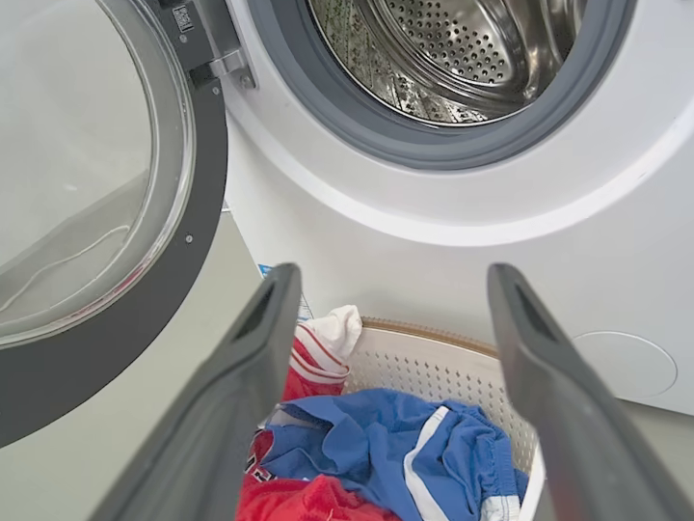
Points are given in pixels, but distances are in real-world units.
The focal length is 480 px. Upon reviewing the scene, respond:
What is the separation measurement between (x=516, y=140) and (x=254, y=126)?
299mm

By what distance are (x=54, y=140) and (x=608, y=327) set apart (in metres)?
0.559

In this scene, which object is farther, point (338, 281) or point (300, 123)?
point (338, 281)

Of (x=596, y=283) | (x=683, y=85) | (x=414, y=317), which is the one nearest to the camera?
(x=683, y=85)

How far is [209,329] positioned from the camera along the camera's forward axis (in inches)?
34.32

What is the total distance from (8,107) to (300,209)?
0.974 feet

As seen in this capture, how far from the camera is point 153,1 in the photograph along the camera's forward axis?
0.435 metres

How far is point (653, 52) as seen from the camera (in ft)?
1.044

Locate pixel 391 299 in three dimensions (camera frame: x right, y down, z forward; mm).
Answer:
(58, 50, 615)

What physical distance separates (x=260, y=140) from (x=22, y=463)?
612 mm

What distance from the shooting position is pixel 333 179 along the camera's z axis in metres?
0.556

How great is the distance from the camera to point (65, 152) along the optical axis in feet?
1.464

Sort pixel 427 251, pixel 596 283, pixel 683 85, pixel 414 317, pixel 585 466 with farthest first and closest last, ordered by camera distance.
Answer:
pixel 414 317, pixel 427 251, pixel 596 283, pixel 683 85, pixel 585 466

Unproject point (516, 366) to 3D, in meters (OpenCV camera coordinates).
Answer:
(0.032, 0.020, 0.088)

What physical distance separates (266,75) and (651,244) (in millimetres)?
414

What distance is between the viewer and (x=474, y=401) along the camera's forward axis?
1.787ft

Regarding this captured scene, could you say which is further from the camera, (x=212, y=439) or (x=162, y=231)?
(x=162, y=231)

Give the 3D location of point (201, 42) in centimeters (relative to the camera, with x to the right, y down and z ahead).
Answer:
(-14.2, -21.4, 47.3)

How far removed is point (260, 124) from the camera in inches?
21.99

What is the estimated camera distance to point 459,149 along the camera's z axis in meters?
0.450

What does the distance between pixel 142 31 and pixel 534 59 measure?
0.546m

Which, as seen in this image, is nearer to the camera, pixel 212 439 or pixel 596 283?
pixel 212 439

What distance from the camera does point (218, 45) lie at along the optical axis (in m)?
0.496
